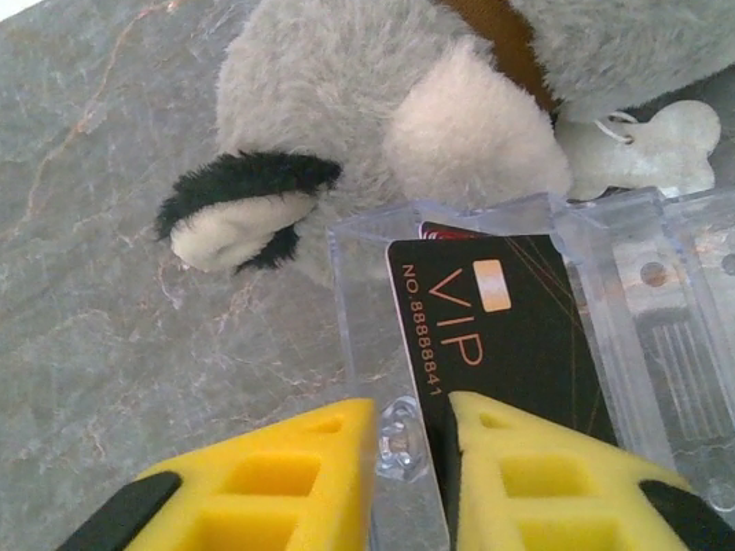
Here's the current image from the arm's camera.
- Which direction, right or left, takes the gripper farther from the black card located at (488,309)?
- left
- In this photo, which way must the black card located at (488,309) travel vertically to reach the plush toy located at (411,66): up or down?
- up
